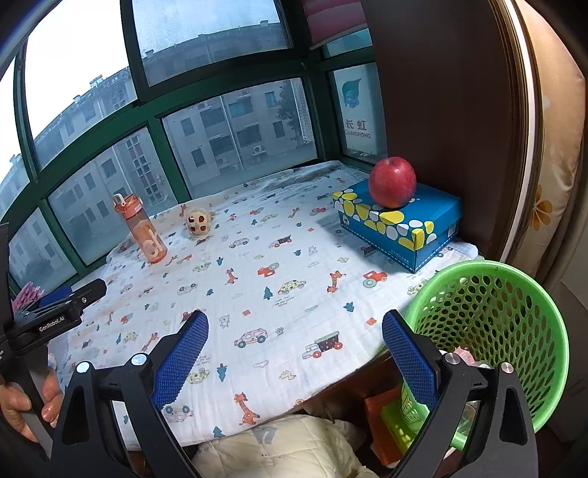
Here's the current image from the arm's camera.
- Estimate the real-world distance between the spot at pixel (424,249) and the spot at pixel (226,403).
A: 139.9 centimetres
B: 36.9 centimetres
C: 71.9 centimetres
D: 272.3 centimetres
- B
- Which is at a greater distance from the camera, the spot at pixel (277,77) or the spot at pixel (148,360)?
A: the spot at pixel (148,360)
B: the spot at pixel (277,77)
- B
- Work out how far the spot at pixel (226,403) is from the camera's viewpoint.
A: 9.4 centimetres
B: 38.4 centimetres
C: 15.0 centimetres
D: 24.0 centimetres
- D
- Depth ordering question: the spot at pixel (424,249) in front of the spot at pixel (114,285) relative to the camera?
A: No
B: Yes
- B
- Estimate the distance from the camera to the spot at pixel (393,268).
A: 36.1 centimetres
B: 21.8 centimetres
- A
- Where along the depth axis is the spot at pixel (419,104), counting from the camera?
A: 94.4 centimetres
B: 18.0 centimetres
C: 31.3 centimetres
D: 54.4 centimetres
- C
